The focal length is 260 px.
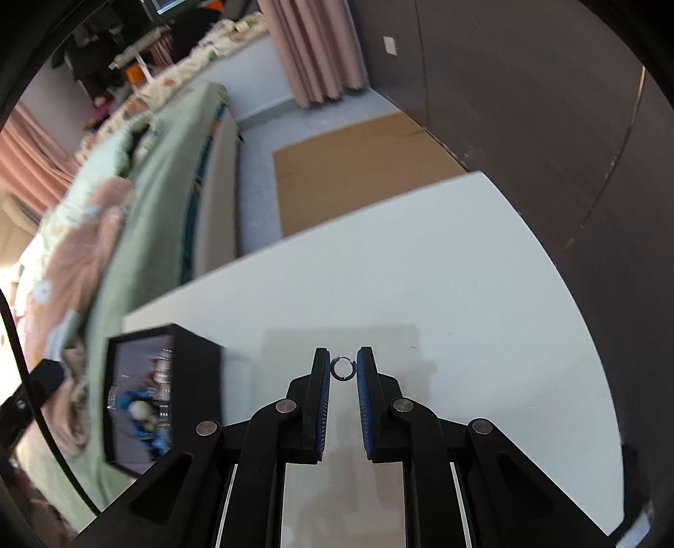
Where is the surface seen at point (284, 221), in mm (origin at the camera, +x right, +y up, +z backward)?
(-197, 241, -872)

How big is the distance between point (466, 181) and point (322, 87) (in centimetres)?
138.7

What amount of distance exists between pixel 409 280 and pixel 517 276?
8.8 cm

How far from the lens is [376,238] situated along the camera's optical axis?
0.214 m

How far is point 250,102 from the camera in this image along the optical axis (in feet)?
3.886

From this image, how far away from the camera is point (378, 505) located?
0.419ft

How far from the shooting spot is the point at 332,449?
0.502ft

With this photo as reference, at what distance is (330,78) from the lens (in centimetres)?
105.3

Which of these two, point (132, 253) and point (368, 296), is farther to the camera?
point (132, 253)

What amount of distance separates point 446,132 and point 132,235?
0.986 meters

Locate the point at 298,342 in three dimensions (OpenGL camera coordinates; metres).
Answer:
(-0.032, -0.039, -0.193)

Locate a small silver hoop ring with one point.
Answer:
(342, 368)

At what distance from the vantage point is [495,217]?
0.191 meters

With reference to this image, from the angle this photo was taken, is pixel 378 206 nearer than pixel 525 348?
No

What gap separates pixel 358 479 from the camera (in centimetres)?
14.0

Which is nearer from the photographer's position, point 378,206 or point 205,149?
point 378,206

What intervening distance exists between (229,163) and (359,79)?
0.902m

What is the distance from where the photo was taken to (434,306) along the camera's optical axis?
178mm
